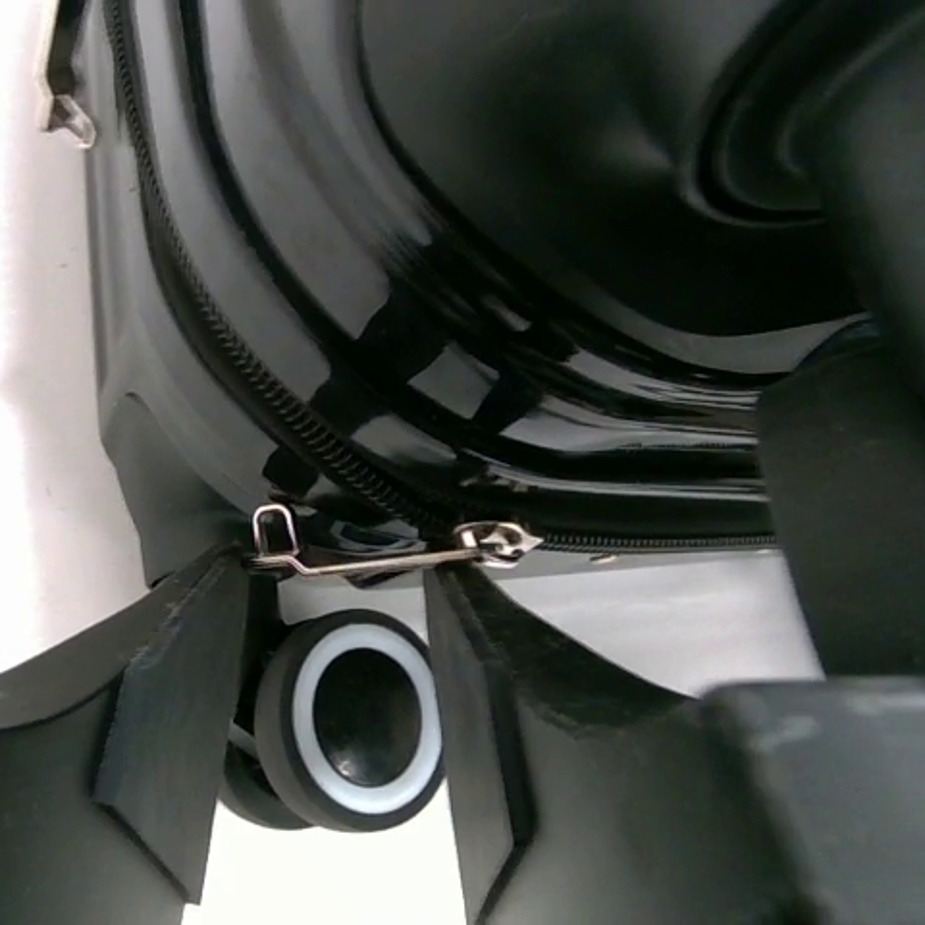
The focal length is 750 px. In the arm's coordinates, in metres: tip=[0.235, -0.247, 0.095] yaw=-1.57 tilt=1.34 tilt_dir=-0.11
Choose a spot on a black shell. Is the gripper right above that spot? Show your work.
Black shell: pixel (511, 232)
Going straight down, the gripper lands at: (323, 553)
Gap right in the image ≈ -0.007 m, ignoring height (the point only appears right of the landing spot because of the viewpoint)
Gap up in the image ≈ 0.020 m
Image right, in the arm's axes = (cos(yaw), sin(yaw)) = (cos(-1.57), sin(-1.57)) = (0.001, -1.000)
Image up, in the arm's axes = (-sin(yaw), cos(yaw)) = (1.000, 0.001)
Move = gap right · image right + gap up · image up = -0.007 · (0.001, -1.000) + 0.020 · (1.000, 0.001) = (0.020, 0.007) m
New position = tip + move = (0.235, -0.247) + (0.020, 0.007) = (0.255, -0.240) m
Distance to move = √(0.020² + 0.007²) = 0.021 m
Lined up (within 0.02 m)? 0.021 ≥ 0.02, so no
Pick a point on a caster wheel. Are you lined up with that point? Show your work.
Caster wheel: pixel (361, 721)
Going straight down, the gripper lands at: (323, 553)
Gap right in the image ≈ 0.030 m
Gap up in the image ≈ -0.027 m
Image right, in the arm's axes = (cos(yaw), sin(yaw)) = (cos(-1.57), sin(-1.57)) = (0.001, -1.000)
Image up, in the arm's axes = (-sin(yaw), cos(yaw)) = (1.000, 0.001)
Move = gap right · image right + gap up · image up = 0.030 · (0.001, -1.000) + (-0.027) · (1.000, 0.001) = (-0.027, -0.030) m
New position = tip + move = (0.235, -0.247) + (-0.027, -0.030) = (0.208, -0.277) m
Distance to move = √((-0.027)² + (-0.030)²) = 0.040 m
Lined up (within 0.02 m)? 0.040 ≥ 0.02, so no
